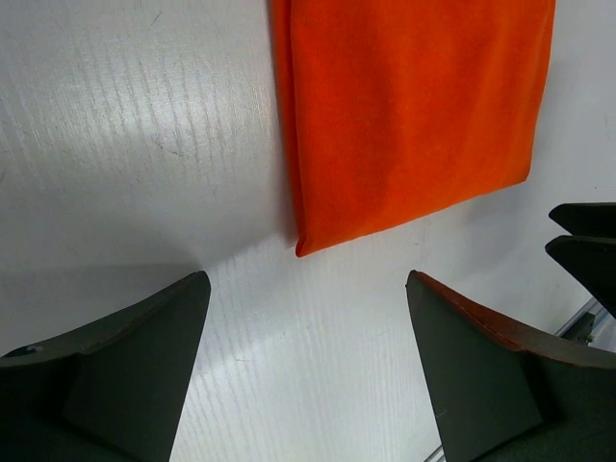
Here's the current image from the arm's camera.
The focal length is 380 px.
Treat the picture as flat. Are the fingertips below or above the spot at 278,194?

below

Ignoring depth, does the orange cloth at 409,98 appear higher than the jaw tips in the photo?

yes

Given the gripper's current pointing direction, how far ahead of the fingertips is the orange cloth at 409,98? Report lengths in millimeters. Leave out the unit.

62

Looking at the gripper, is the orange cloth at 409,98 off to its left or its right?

right

